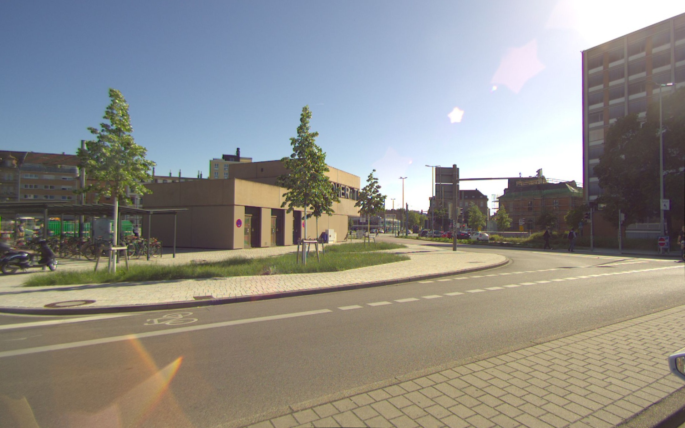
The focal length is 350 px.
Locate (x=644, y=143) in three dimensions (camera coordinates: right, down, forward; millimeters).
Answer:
(36279, -8515, 42595)

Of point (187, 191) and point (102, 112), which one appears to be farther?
point (187, 191)

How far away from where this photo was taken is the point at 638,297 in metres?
7.08

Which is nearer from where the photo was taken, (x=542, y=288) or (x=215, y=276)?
(x=542, y=288)

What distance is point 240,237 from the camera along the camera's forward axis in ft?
78.4

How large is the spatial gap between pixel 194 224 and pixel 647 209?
5245 centimetres

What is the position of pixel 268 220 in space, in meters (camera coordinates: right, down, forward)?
(-5.83, 0.32, 26.71)

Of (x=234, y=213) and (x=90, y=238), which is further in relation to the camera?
(x=234, y=213)

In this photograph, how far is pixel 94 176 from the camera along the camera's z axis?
11497 millimetres

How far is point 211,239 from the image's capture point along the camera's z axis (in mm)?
23860

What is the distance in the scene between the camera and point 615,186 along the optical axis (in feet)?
136

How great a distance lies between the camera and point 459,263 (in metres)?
13.6

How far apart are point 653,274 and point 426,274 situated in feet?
22.3

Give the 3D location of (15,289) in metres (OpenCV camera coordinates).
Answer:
(-7.89, 1.67, 8.42)

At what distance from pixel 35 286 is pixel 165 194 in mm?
17947

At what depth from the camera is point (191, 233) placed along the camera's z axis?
2469 cm

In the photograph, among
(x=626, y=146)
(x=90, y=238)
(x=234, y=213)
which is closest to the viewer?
(x=90, y=238)

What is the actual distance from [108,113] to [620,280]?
15.9 m

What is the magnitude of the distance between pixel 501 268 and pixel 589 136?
76.8m

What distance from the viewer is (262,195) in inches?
1028

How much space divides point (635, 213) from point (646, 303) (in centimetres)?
5196

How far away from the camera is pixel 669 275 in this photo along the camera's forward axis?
415 inches

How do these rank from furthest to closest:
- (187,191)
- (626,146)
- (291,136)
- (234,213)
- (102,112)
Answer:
1. (626,146)
2. (187,191)
3. (234,213)
4. (291,136)
5. (102,112)
